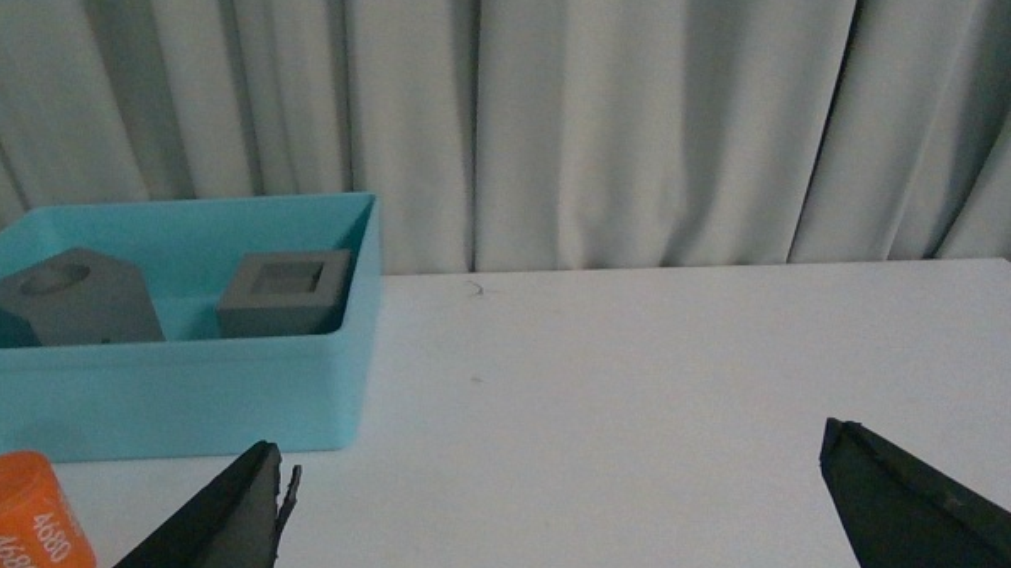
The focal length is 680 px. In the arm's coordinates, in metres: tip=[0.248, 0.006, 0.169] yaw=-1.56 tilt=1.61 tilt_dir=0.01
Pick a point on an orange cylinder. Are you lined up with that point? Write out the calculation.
Orange cylinder: pixel (22, 553)
Going straight down, the gripper lands: below the image
Gap right in the image ≈ -0.251 m
Gap up in the image ≈ 0.170 m
Image right, in the arm's axes = (cos(yaw), sin(yaw)) = (cos(-1.56), sin(-1.56)) = (0.011, -1.000)
Image up, in the arm's axes = (-sin(yaw), cos(yaw)) = (1.000, 0.011)
Move = gap right × image right + gap up × image up = -0.251 × (0.011, -1.000) + 0.170 × (1.000, 0.011) = (0.167, 0.253) m
Goal = tip + move = (0.248, 0.006) + (0.167, 0.253) = (0.415, 0.259) m
Distance to move = √(0.167² + 0.253²) = 0.303 m
Lined up (within 0.02 m)? 0.303 ≥ 0.02, so no
